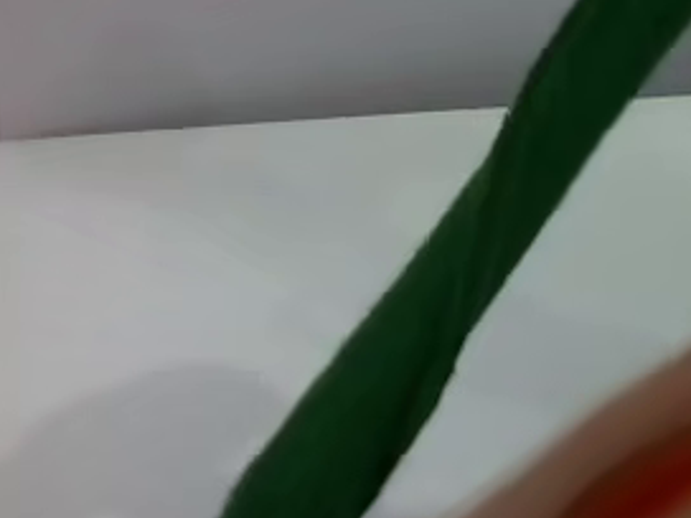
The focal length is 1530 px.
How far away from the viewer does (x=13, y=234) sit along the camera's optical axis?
2.431ft

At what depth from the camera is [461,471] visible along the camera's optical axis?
1.786 ft

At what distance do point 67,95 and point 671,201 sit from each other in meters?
0.342

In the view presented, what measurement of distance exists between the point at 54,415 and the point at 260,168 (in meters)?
0.248

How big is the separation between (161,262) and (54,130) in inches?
7.94

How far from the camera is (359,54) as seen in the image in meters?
0.905

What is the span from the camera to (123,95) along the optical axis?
879 millimetres

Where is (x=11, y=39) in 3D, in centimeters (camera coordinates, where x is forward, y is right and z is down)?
(85.1, -17.8, -11.9)

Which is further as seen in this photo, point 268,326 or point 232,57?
point 232,57

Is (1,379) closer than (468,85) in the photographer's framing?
Yes

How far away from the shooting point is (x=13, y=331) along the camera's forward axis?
2.140 ft

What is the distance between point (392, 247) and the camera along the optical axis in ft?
2.346

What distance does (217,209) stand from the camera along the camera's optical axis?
2.491ft

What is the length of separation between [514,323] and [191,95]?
0.320 meters

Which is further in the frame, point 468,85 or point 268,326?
point 468,85

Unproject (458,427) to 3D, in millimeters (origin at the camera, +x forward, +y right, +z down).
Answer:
(569, 42, 62)

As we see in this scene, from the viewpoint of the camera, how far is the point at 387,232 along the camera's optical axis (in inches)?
28.72
